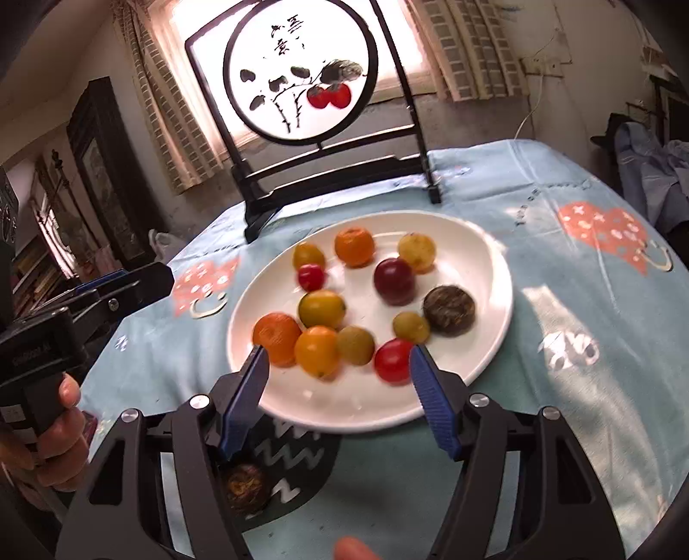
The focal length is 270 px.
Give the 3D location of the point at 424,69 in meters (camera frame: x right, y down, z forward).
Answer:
(0.311, -0.791, 0.716)

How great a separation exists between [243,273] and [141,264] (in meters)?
1.576

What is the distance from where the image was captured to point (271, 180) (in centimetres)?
113.9

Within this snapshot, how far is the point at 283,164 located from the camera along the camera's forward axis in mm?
446

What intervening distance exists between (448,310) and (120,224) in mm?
1889

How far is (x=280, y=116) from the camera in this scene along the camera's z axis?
15.86 inches

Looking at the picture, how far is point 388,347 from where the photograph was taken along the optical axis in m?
0.168

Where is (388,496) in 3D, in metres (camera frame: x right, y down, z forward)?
(0.028, 0.128, 0.117)

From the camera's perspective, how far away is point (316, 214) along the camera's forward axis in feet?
1.502

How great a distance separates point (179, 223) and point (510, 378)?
69.32 inches

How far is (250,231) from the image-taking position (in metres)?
0.483

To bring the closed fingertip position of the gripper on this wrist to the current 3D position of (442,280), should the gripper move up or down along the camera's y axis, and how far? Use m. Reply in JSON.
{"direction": "up", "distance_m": 0.037}

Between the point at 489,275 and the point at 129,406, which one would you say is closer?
the point at 489,275

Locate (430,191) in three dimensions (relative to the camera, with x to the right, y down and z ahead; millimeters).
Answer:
(134, -135, 369)

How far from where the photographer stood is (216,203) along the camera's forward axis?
1.277 m

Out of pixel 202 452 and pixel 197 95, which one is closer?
pixel 202 452

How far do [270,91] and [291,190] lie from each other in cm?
20.0

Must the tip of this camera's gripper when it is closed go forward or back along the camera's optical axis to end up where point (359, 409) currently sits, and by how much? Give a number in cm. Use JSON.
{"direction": "forward", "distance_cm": 3.6}

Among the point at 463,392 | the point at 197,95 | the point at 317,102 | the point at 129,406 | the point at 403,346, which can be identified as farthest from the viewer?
the point at 197,95

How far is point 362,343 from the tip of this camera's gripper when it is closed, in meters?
0.051

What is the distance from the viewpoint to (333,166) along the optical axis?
41.14 inches

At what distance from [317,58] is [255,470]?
1.663 ft

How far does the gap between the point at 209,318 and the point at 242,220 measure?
0.352 meters

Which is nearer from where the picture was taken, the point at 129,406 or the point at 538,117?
the point at 129,406

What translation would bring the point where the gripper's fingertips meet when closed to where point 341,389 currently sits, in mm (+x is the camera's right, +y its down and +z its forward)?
(-1, 43, 55)

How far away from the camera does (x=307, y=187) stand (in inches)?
18.67

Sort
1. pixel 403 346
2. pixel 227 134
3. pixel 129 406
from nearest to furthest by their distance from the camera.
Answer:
1. pixel 403 346
2. pixel 129 406
3. pixel 227 134
